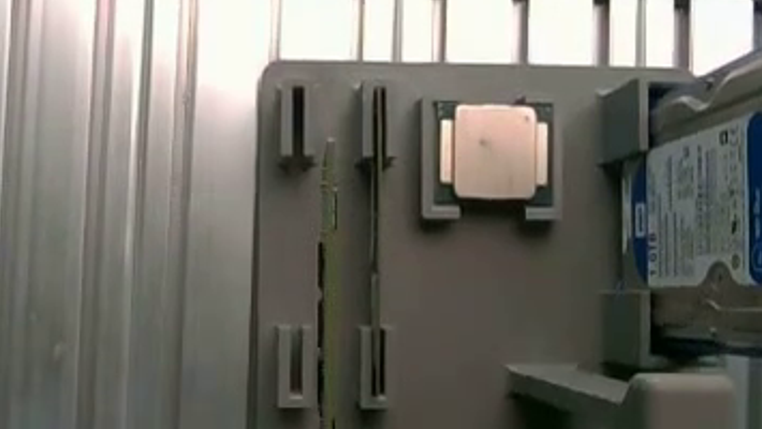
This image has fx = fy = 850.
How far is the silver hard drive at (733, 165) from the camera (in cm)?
30.6
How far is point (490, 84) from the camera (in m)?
0.398
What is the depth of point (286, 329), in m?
0.383
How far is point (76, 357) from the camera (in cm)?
39.3
